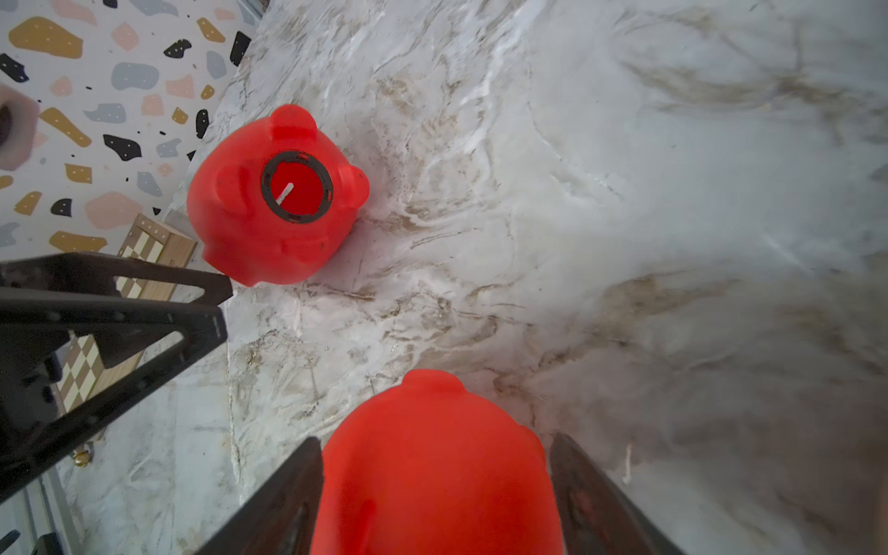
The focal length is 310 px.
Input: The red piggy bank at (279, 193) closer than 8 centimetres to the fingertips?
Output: Nope.
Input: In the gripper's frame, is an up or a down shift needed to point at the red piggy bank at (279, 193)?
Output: Up.
